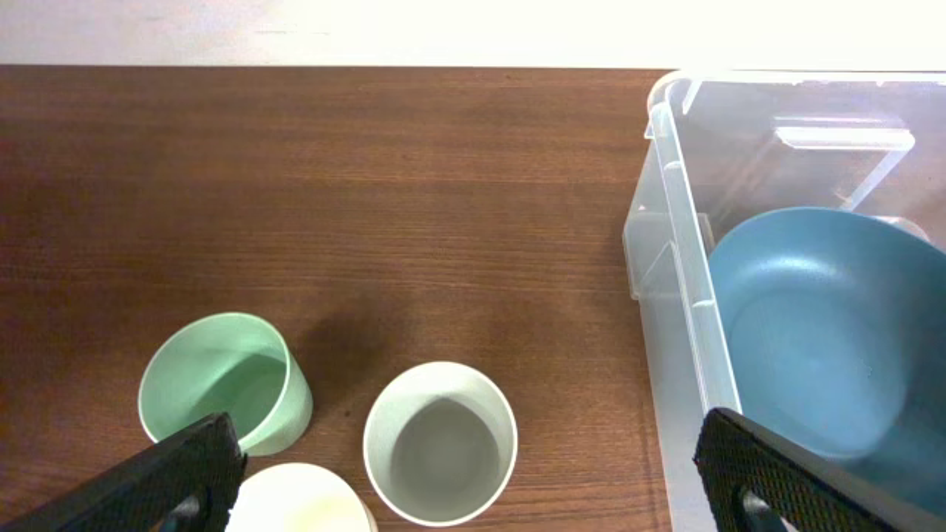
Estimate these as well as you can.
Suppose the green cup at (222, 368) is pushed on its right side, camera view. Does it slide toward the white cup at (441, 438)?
No.
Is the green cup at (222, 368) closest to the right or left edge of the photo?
Left.
